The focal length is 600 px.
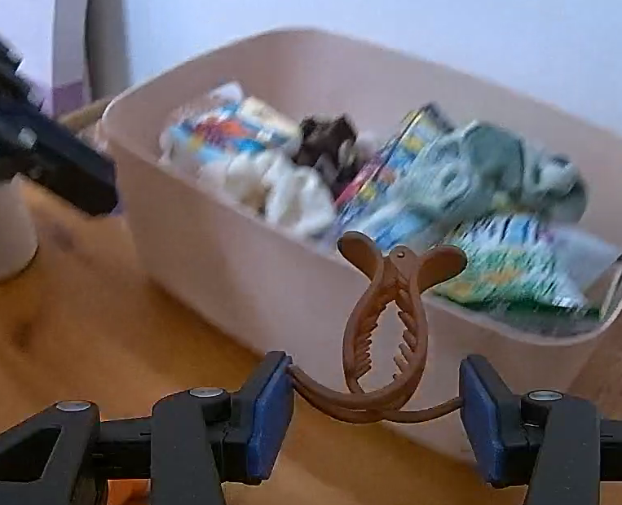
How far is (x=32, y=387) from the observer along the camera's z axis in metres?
0.322

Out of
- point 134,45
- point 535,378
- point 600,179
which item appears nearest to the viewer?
point 535,378

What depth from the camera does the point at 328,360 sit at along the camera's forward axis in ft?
0.961

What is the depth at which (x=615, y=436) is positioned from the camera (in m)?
0.082

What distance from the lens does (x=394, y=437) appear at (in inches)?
11.93

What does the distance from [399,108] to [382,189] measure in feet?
0.428

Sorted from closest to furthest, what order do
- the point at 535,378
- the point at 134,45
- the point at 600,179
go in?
the point at 535,378 < the point at 600,179 < the point at 134,45

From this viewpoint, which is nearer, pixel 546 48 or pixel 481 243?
pixel 481 243

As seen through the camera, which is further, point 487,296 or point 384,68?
point 384,68

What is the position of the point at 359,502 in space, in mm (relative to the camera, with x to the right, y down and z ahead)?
(21, 120, 276)

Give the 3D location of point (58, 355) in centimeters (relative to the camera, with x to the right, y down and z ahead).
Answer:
(-15.2, 6.3, 34.1)

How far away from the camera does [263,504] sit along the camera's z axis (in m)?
0.276

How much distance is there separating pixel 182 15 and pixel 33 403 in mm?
421

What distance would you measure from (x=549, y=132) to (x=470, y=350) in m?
0.195

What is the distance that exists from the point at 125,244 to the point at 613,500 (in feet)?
1.137

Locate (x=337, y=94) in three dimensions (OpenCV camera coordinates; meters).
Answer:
(0.019, -0.118, 0.446)

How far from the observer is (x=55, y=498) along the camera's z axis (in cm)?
6.5

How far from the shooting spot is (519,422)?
0.307 feet

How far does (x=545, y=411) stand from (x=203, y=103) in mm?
337

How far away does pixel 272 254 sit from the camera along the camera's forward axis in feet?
0.878

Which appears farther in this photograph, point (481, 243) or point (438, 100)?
point (438, 100)

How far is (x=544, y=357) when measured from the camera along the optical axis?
21.4cm

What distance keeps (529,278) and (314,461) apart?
14.1 centimetres
